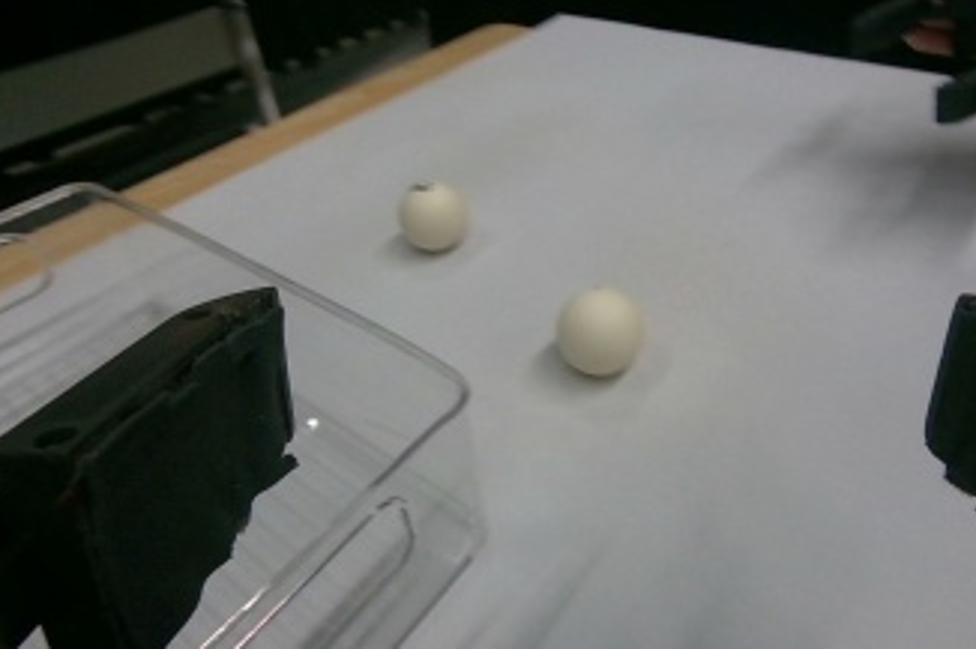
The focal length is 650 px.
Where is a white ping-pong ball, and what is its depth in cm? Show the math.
Position in the image: (597, 321)
Endpoints: (600, 288), (600, 375)
Size in pixels = 375 − 288 = 87 px
Physical size ≈ 3.9 cm
Depth = focal length × physical size / size in pixels = 650 × 3.9 / 87 = 29.1 cm
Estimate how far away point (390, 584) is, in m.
0.195
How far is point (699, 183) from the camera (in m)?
0.438
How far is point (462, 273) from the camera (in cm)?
37.2
